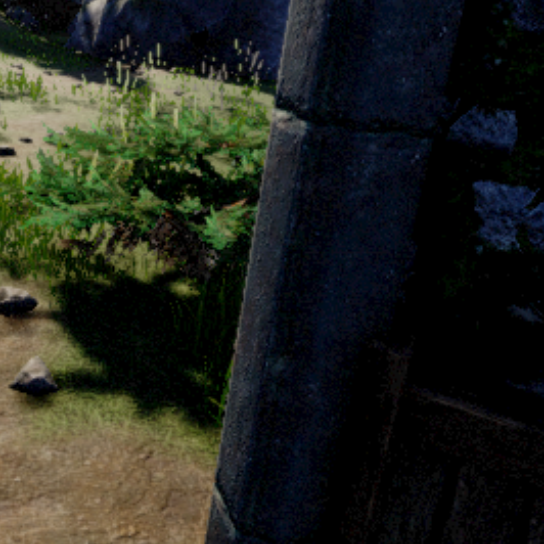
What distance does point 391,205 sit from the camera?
183cm

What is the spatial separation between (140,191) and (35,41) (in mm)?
18212

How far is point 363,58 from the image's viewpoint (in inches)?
64.8

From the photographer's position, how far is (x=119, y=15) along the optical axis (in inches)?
805

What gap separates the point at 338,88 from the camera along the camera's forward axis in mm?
1696

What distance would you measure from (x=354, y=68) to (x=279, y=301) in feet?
2.27

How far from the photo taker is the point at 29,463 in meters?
2.95

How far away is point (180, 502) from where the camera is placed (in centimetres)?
292

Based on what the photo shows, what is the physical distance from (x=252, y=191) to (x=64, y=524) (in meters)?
2.78

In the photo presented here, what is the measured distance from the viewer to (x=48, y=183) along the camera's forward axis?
4576mm

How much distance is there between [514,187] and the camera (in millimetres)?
1833

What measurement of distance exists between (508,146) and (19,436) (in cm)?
250

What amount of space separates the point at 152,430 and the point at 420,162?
211 centimetres

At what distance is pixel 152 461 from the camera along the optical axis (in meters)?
3.12

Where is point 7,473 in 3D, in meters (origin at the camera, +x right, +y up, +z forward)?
(-1.16, -0.86, 2.86)

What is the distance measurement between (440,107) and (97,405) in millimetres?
2425

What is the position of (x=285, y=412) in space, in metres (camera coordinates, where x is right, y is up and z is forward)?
(0.03, -0.41, 2.04)

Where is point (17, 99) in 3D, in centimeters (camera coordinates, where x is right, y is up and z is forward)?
(-476, 323, 1154)
